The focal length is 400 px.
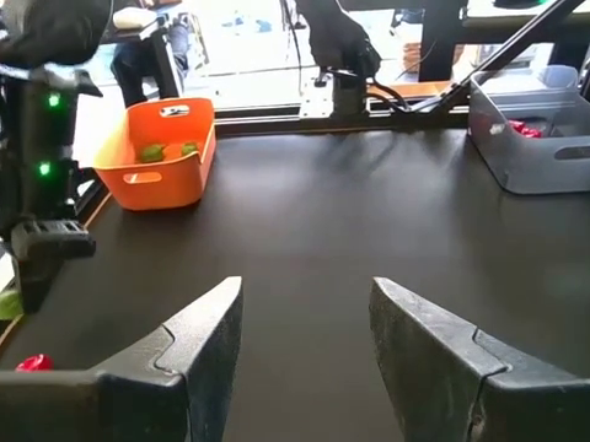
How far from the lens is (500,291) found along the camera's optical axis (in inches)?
15.09

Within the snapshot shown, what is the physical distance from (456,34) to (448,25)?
0.029 m

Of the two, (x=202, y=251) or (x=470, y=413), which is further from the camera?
(x=202, y=251)

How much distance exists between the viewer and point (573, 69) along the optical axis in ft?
1.866

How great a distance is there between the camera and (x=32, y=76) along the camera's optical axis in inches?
11.49

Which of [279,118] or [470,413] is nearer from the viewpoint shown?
[470,413]

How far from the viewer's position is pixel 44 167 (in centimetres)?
31.2

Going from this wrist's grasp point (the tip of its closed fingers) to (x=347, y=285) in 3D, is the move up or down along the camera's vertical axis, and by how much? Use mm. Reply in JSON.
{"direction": "down", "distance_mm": 45}

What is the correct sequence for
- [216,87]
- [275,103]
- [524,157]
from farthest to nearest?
[216,87] → [275,103] → [524,157]

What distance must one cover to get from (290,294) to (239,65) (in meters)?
2.875

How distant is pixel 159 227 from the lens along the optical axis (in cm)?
50.5

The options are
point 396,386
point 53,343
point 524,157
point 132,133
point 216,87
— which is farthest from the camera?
point 216,87

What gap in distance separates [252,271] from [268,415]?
0.158m

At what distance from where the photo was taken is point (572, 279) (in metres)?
0.387

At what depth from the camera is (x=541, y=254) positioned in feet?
1.361

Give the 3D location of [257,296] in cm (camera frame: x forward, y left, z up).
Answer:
(40.3, 3.9, -7.7)

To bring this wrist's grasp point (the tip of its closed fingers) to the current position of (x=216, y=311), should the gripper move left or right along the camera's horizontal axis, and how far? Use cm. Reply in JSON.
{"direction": "left", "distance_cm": 2.0}

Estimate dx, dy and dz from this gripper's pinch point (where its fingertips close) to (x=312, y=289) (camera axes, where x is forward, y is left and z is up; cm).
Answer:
(29.5, -1.3, -4.9)

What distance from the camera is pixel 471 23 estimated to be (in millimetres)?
863

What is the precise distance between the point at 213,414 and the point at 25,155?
31.5cm

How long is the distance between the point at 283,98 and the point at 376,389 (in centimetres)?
56.3

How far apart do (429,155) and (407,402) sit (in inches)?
21.11

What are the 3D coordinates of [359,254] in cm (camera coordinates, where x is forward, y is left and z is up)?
(43.6, -6.9, -3.7)

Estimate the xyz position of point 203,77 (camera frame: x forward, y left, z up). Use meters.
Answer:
(2.878, 0.672, 1.045)

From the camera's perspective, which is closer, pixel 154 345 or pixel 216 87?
pixel 154 345

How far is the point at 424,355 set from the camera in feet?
0.252

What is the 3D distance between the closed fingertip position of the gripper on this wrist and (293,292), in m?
0.297
